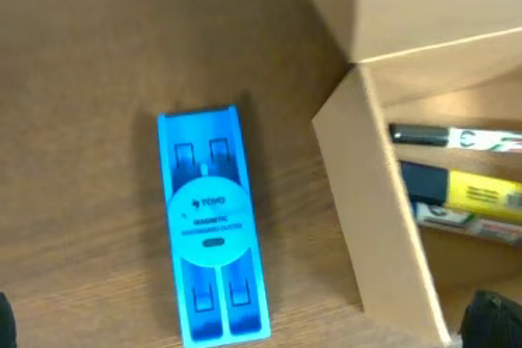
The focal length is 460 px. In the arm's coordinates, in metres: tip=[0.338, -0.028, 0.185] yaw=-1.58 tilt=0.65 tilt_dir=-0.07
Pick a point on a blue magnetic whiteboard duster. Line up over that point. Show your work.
Blue magnetic whiteboard duster: at (218, 268)
Going straight down, the gripper lands at: (225, 267)
Error right in the picture ≈ -0.005 m
Error up in the picture ≈ -0.001 m
Picture right, in the arm's axes = (cos(yaw), sin(yaw)) = (cos(-1.58), sin(-1.58)) = (-0.009, -1.000)
Picture up, in the arm's axes = (-sin(yaw), cos(yaw)) = (1.000, -0.009)
Move = error right * picture right + error up * picture up = -0.005 * (-0.009, -1.000) + (-0.001) * (1.000, -0.009) = (-0.001, 0.005) m
Goal = tip + move = (0.338, -0.028) + (-0.001, 0.005) = (0.337, -0.023) m
Distance to move = sqrt((-0.001)^2 + 0.005^2) = 0.005 m
Already lined up (within 0.02 m)? 0.005 < 0.02, so yes
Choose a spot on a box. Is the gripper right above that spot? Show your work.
Box: at (486, 2)
Going straight down, the gripper lands at: (225, 267)
Error right in the picture ≈ 0.133 m
Error up in the picture ≈ 0.139 m
Picture right, in the arm's axes = (cos(yaw), sin(yaw)) = (cos(-1.58), sin(-1.58)) = (-0.009, -1.000)
Picture up, in the arm's axes = (-sin(yaw), cos(yaw)) = (1.000, -0.009)
Move = error right * picture right + error up * picture up = 0.133 * (-0.009, -1.000) + 0.139 * (1.000, -0.009) = (0.138, -0.134) m
Goal = tip + move = (0.338, -0.028) + (0.138, -0.134) = (0.476, -0.162) m
Distance to move = sqrt(0.138^2 + (-0.134)^2) = 0.192 m
Lined up (within 0.02 m)? 0.192 >= 0.02, so no
